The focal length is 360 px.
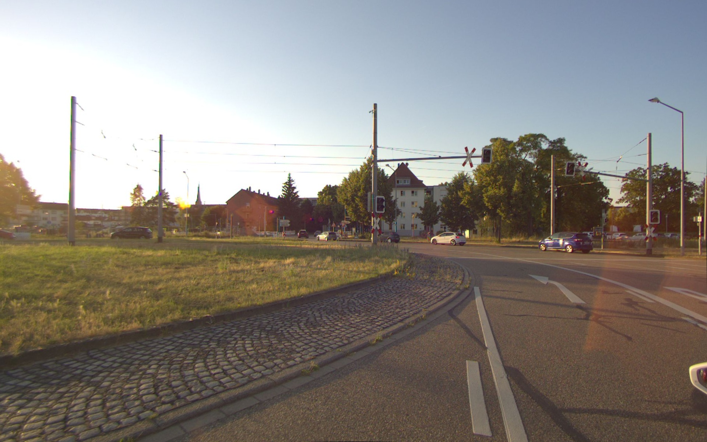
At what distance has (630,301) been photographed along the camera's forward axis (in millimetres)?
7401

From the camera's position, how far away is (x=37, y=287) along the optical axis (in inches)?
253

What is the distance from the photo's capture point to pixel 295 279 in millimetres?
7911

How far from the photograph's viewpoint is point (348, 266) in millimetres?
10488

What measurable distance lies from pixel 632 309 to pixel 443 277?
4.06 m

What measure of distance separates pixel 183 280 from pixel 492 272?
8.76m

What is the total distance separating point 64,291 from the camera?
6183mm

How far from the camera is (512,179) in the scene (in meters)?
37.9

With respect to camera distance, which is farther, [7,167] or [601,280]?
[7,167]

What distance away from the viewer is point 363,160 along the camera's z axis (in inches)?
2163

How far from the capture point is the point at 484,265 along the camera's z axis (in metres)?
13.3

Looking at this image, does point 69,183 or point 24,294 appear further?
point 69,183

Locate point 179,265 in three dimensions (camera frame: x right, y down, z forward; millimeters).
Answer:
(-4879, 1112, 9988)

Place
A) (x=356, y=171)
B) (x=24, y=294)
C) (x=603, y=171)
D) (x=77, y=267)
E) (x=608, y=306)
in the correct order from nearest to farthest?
(x=24, y=294) → (x=608, y=306) → (x=77, y=267) → (x=603, y=171) → (x=356, y=171)

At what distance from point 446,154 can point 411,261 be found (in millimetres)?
11906

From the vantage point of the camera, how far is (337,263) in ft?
35.6

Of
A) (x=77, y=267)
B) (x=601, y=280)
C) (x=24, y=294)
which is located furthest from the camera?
(x=601, y=280)

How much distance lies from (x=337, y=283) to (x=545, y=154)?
140 feet

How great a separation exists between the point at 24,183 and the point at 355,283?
72.5 m

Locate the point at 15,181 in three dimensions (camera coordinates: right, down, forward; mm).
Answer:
(-52199, -6229, 55578)

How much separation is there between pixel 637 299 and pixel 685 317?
152 cm

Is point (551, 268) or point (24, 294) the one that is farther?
point (551, 268)

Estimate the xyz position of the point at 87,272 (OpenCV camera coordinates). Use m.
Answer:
(-6.20, 1.07, 8.37)
